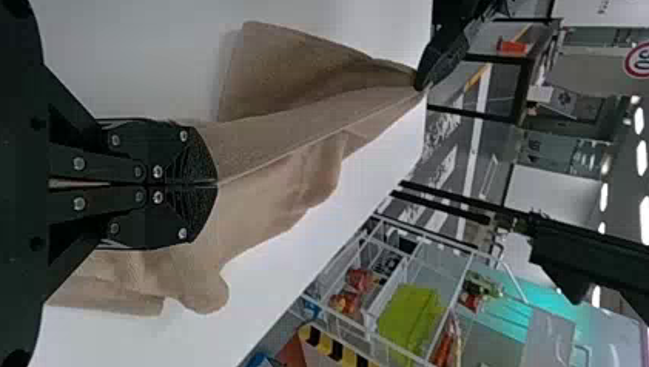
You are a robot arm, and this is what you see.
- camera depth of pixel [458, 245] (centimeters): 188.2
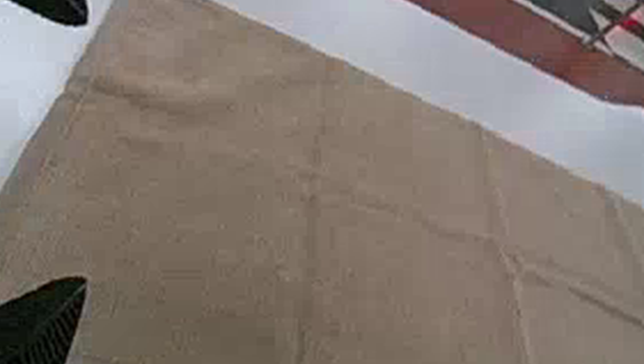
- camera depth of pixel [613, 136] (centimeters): 72.6
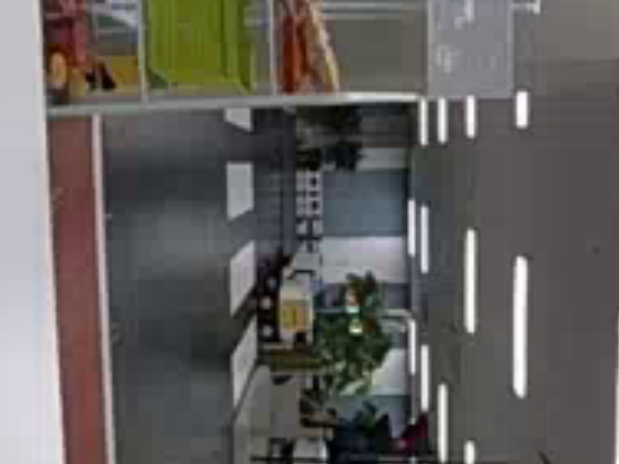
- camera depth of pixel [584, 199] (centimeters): 494.9
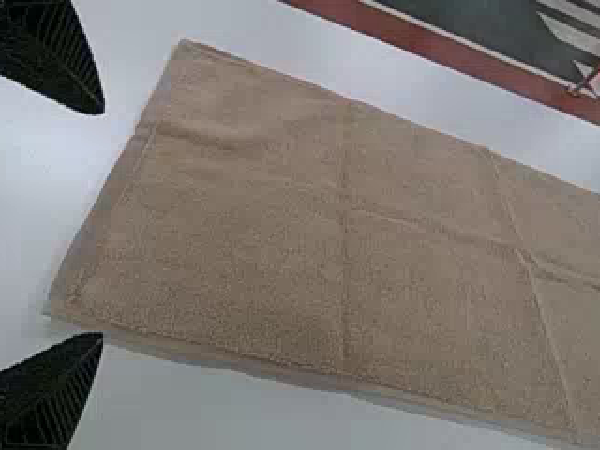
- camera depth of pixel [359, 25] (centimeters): 257.3
